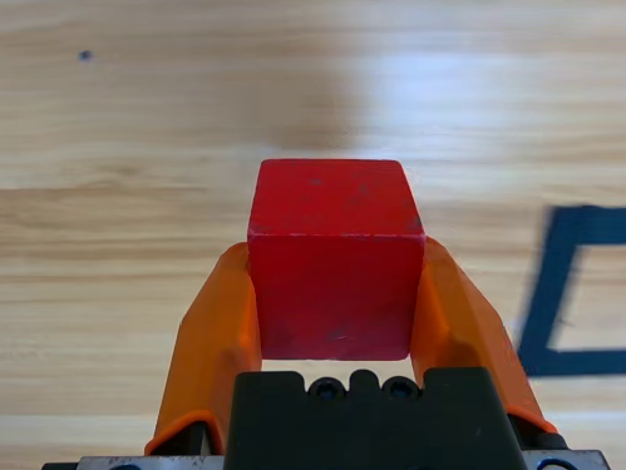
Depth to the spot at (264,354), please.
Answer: 12.9 centimeters.
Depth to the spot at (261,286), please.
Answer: 11.8 centimeters.
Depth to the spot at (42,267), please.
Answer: 22.6 centimeters.
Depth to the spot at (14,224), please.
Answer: 21.5 centimeters.
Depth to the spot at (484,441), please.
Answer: 6.9 centimeters.
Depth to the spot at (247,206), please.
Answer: 21.3 centimeters.
